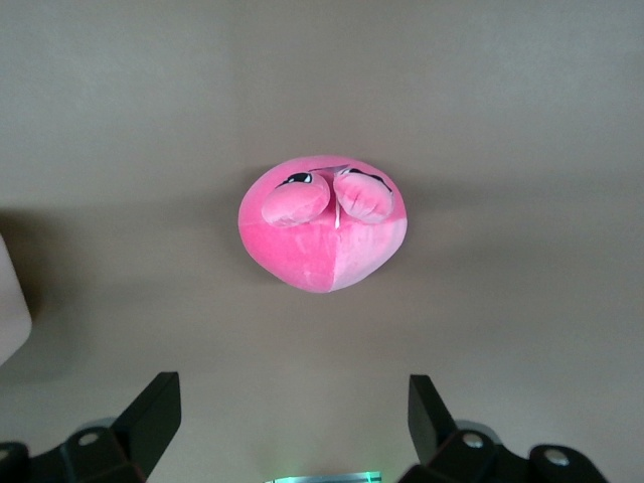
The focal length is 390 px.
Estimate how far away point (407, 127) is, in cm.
47.3
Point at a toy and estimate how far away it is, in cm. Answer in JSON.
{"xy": [323, 218], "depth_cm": 33.9}
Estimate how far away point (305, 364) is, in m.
0.567
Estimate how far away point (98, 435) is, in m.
0.111
